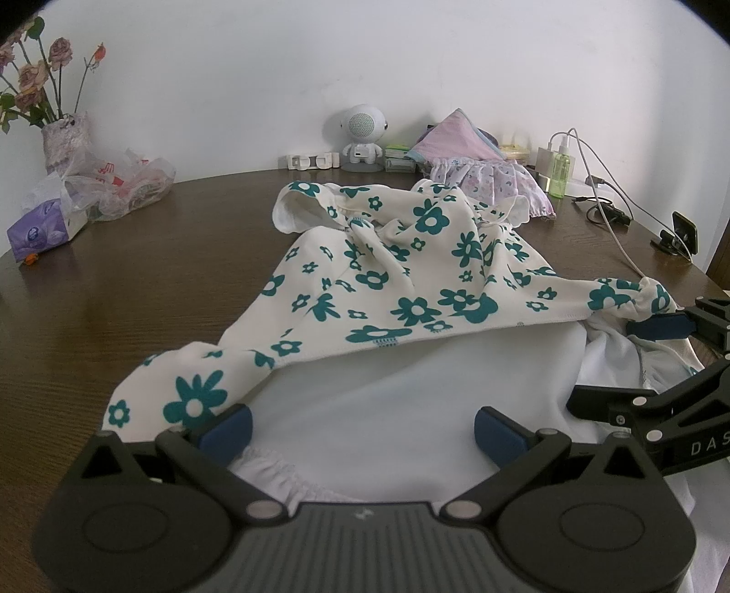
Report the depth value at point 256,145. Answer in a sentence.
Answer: In camera coordinates, point 256,145 has a depth of 603 millimeters.
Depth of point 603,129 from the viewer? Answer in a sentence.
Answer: The camera depth at point 603,129 is 581 millimeters.
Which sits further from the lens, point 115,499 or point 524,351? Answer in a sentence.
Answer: From the camera's viewpoint, the farther of point 524,351 and point 115,499 is point 524,351.
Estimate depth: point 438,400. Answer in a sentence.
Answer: In camera coordinates, point 438,400 has a depth of 167 millimeters.
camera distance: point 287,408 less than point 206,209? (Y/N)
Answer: Y
